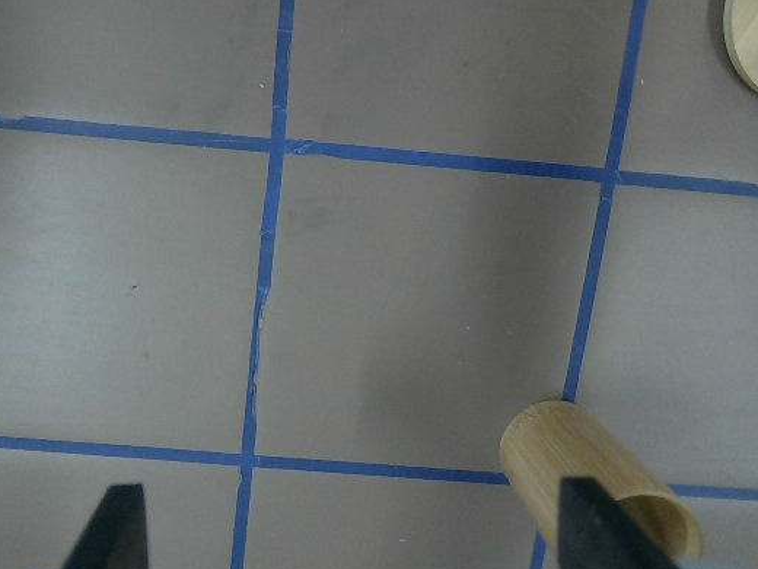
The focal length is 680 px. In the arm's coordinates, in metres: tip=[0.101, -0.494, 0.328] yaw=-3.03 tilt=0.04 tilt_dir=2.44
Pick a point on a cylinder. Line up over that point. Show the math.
Cylinder: pixel (554, 441)
Going straight down, the gripper lands at: (304, 268)
Offset right in the picture ~ 0.168 m
Offset up in the picture ~ -0.116 m
Picture right, in the arm's axes = (cos(yaw), sin(yaw)) = (cos(-3.03), sin(-3.03)) = (-0.994, -0.111)
Picture up, in the arm's axes = (-sin(yaw), cos(yaw)) = (0.111, -0.994)
Move = offset right * picture right + offset up * picture up = 0.168 * (-0.994, -0.111) + (-0.116) * (0.111, -0.994) = (-0.180, 0.097) m
New position = tip + move = (0.101, -0.494) + (-0.180, 0.097) = (-0.079, -0.397) m
Distance to move = sqrt((-0.180)**2 + 0.097**2) = 0.204 m
Lined up before moving (within 0.02 m)? 0.204 >= 0.02, so no
